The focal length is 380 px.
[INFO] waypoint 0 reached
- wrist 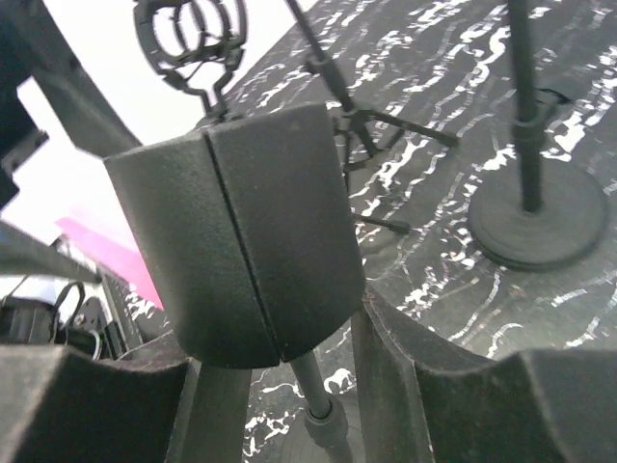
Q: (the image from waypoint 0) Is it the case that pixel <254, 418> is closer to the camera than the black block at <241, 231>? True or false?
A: False
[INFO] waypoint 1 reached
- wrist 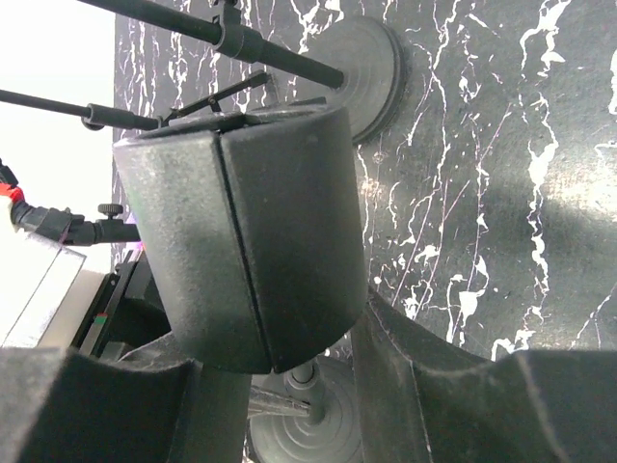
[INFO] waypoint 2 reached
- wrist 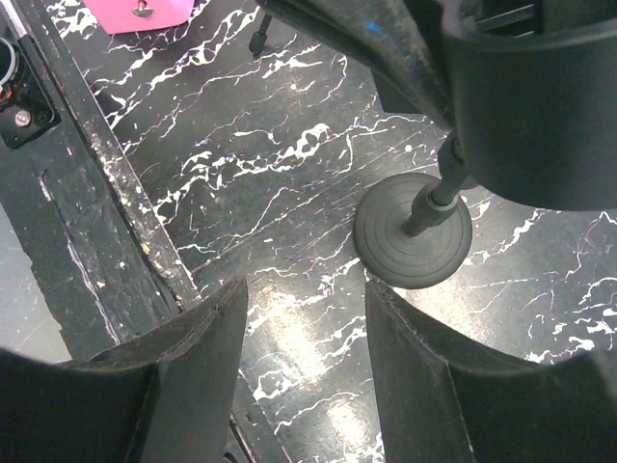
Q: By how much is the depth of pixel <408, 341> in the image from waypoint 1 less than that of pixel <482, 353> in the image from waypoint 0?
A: 9.5 inches
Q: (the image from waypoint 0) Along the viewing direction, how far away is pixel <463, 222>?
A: Approximately 15.1 inches
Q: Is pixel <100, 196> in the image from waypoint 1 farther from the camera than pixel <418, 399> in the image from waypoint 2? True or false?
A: True
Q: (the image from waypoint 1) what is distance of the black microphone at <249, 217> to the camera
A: Approximately 2.7 inches
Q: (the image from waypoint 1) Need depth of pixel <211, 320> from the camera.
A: Approximately 2.9 inches
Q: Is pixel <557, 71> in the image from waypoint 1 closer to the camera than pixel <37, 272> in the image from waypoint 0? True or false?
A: False
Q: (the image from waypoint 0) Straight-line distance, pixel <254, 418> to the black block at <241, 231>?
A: Approximately 15.1 inches
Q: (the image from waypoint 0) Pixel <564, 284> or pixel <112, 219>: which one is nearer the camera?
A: Pixel <564, 284>
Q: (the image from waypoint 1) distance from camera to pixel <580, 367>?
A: Approximately 1.3 inches
